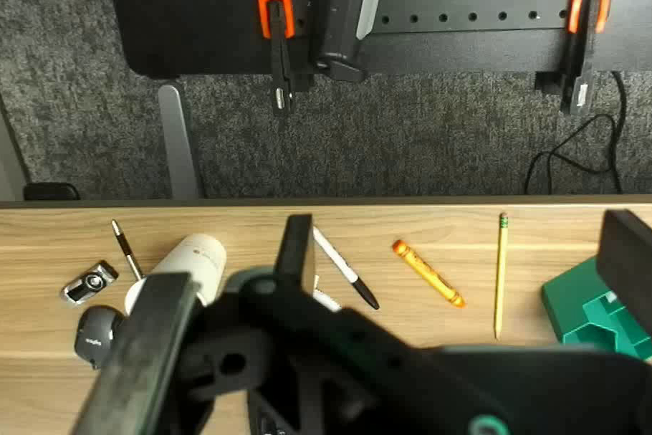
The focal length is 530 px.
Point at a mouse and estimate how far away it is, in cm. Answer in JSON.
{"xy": [102, 319], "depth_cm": 66.4}
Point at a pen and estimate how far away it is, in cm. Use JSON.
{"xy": [340, 264], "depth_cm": 61.2}
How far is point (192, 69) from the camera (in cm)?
51.7
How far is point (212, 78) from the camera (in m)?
1.307
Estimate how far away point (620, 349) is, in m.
0.545
